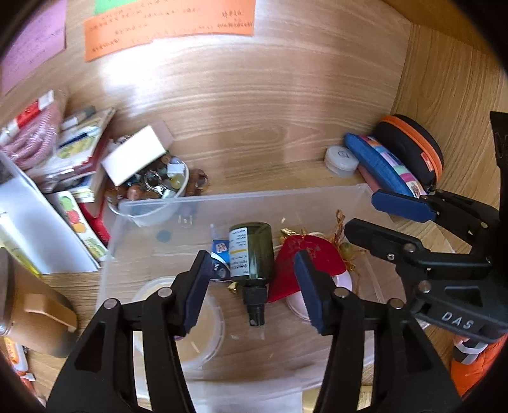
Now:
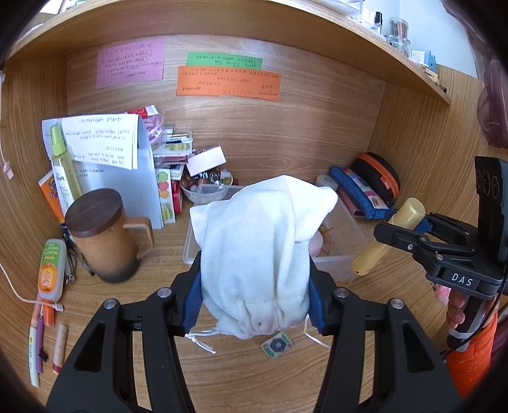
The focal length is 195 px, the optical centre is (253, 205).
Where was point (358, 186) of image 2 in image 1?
[391, 166]
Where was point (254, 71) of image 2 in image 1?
out of view
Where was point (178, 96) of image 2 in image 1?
[88, 62]
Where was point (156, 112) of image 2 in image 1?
[51, 100]
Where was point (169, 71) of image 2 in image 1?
[74, 34]
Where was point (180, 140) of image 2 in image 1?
[85, 133]
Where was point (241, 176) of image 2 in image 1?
[208, 162]
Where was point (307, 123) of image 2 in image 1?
[308, 69]
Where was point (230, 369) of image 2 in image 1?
out of view
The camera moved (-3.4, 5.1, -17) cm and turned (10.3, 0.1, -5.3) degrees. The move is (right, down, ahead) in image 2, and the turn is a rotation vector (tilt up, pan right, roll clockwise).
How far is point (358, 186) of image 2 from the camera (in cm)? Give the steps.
In image 1: (391, 166)
Lens distortion: too large to triangulate
Depth by eye ≈ 42.9 cm
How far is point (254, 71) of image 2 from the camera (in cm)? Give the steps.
In image 1: out of view, so can't triangulate
Depth by eye ≈ 32.3 cm
